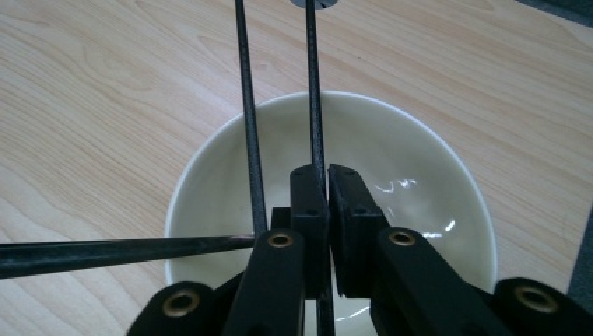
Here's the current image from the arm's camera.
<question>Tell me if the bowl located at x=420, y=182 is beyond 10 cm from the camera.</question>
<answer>Yes</answer>
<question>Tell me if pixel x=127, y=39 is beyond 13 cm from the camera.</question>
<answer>Yes</answer>
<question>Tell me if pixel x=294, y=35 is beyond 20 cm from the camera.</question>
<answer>Yes</answer>
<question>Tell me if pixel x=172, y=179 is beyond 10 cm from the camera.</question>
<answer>Yes</answer>
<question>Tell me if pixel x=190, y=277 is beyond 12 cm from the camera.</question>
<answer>No</answer>
